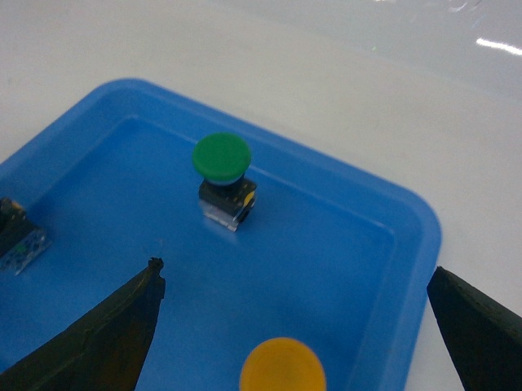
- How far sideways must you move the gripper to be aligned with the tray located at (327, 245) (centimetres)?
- Right 3.9 centimetres
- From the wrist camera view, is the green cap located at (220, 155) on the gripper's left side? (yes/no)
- Yes
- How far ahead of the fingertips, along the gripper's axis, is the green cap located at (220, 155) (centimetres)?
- Approximately 12.4 centimetres
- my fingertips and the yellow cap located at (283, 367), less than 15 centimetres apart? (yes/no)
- Yes
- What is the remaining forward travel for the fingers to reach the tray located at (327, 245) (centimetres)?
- Approximately 13.7 centimetres
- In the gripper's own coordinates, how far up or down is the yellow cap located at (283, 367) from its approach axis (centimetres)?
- Down 7.0 centimetres
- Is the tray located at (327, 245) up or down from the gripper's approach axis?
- Down
